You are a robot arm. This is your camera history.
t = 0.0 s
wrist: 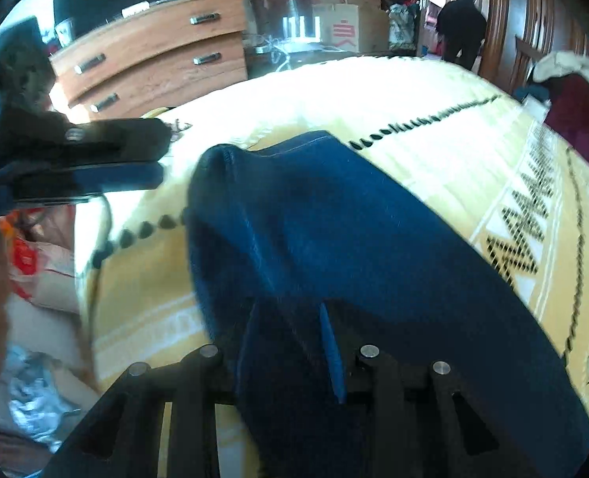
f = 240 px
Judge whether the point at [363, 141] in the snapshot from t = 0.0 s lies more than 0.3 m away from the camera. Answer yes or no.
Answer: no
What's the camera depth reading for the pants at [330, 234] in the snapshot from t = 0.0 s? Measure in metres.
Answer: Roughly 0.139 m from the viewpoint.
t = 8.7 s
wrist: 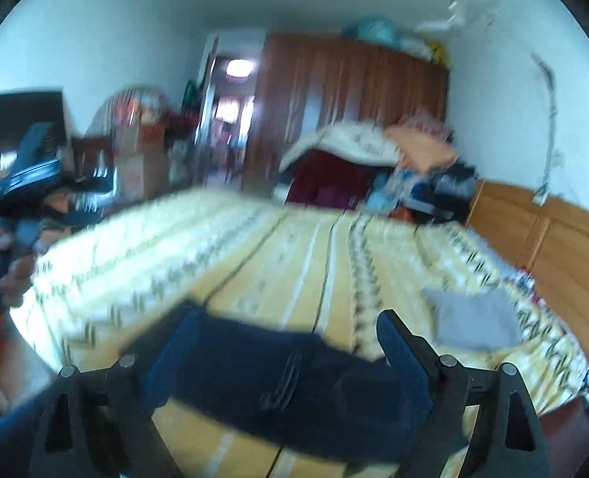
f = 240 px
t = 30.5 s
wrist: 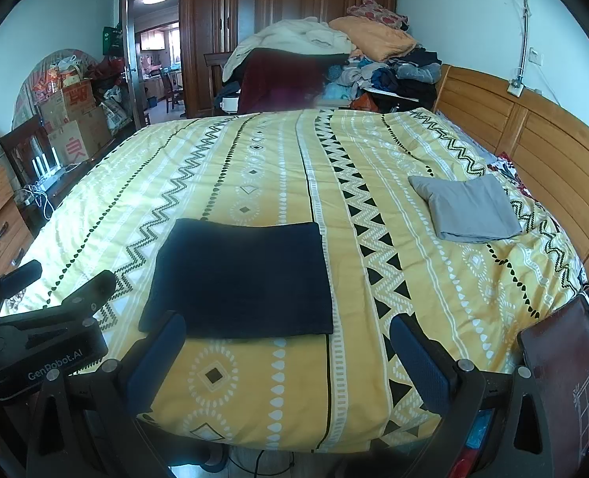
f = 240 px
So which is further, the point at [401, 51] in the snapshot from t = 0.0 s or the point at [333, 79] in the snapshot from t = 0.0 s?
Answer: The more distant is the point at [401, 51] in the snapshot from t = 0.0 s.
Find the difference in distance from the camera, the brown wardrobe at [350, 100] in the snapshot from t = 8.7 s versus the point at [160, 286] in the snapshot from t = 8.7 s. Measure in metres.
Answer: 1.469 m more distance.
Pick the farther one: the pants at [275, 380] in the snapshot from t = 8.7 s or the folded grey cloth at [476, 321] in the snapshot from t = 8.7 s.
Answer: That's the folded grey cloth.
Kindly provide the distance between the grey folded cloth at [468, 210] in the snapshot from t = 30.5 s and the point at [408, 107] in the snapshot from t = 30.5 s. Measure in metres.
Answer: About 1.097 m, straight-line.
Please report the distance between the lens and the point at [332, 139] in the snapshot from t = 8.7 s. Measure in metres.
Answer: It's roughly 1.764 m from the lens.
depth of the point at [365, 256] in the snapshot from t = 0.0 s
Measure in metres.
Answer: I'd estimate 0.132 m.
